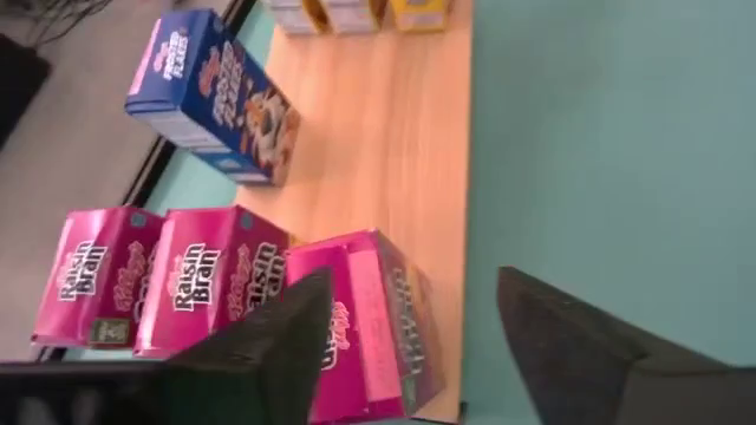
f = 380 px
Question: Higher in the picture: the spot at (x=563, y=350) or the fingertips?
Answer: the fingertips

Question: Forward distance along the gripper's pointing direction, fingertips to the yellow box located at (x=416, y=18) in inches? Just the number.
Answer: 10

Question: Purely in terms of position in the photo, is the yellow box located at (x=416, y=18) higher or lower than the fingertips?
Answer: higher

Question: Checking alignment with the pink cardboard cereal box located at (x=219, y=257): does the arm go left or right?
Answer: left

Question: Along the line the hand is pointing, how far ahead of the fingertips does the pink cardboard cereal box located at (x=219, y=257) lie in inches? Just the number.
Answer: 2

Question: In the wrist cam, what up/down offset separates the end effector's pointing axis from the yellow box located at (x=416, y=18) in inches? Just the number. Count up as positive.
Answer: 4

